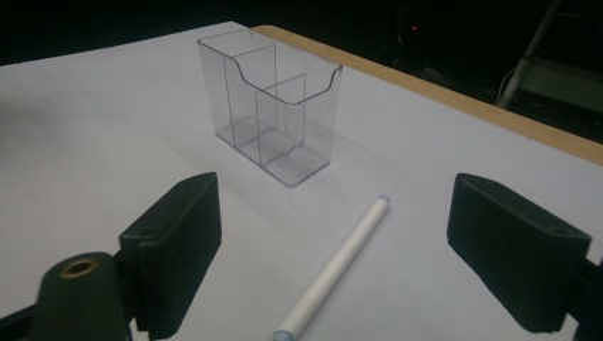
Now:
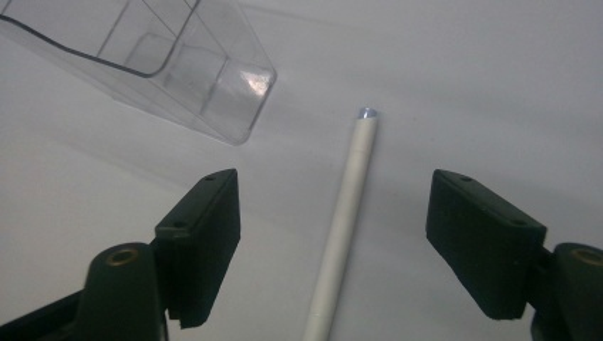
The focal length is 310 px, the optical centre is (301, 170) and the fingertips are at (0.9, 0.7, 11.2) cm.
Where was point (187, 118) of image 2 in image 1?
[259, 161]
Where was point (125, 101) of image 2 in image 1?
[223, 138]
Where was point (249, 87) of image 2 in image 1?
[308, 162]
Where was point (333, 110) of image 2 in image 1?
[360, 192]
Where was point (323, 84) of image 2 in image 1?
[358, 178]
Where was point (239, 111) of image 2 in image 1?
[296, 171]
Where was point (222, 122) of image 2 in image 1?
[281, 172]
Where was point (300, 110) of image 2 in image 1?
[338, 185]
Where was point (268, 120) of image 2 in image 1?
[314, 182]
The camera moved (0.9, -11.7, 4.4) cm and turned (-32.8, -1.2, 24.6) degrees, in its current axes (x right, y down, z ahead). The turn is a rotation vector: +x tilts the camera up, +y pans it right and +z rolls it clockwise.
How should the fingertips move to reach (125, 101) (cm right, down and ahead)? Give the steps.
In image 1: (223, 138)
Lens distortion: small
Without the rotation = (223, 138) rotated by (32.8, 1.2, -24.6) degrees = (162, -22)
Disparity in y = -22 - 101 = -123 px
Pixels from centre = -22 - 170 = -192 px
Depth = (focal length × move down - pixels from centre × move ahead) / disparity = (310 × (-11.7) - (-192) × 4.4) / (-123) = (-3627 - (-844.8)) / (-123) = -2782.2 / (-123) = 22.6 cm
Right of the camera = (x - centre x) × depth / focal length = (125 - 301) × 22.6 / 310 = -12.8 cm
Down from the camera = (y - centre y) × depth / focal length = (101 - 170) × 22.6 / 310 = -5.0 cm
From the fingertips = (right, down, depth) - fingertips = (-12.8, -5.0, 22.6) - (0.9, 0.7, 11.2) = (-13.7, -5.7, 11.4) cm
Between the fingers? no
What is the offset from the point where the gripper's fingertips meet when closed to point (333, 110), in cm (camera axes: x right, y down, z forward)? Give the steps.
In image 1: (360, 192)
Lens distortion: small
Without the rotation = (360, 192) rotated by (32.8, 1.2, -24.6) degrees = (339, -29)
Disparity in y = -29 - 110 = -139 px
Pixels from centre = -29 - 170 = -199 px
Depth = (focal length × move down - pixels from centre × move ahead) / disparity = (310 × (-11.7) - (-199) × 4.4) / (-139) = (-3627 - (-875.6)) / (-139) = -2751.4 / (-139) = 19.8 cm
Right of the camera = (x - centre x) × depth / focal length = (333 - 301) × 19.8 / 310 = 2.0 cm
Down from the camera = (y - centre y) × depth / focal length = (110 - 170) × 19.8 / 310 = -3.8 cm
From the fingertips = (right, down, depth) - fingertips = (2.0, -3.8, 19.8) - (0.9, 0.7, 11.2) = (1.1, -4.5, 8.6) cm
Between the fingers? no
